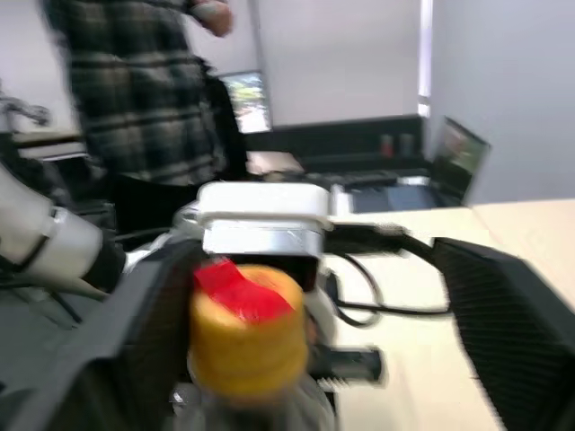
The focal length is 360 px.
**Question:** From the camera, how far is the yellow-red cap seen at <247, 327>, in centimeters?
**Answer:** The camera is 7.7 centimeters from the yellow-red cap seen at <247, 327>.

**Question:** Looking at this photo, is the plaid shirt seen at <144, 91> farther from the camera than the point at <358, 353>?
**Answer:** Yes

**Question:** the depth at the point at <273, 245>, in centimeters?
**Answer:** 11.2 centimeters, roughly.

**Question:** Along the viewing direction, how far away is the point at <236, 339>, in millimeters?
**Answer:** Maybe 77 millimeters.

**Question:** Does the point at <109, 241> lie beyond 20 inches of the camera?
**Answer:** No

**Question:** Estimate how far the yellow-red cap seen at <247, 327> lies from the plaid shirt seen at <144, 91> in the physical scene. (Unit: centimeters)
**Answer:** Close to 85.6 centimeters.

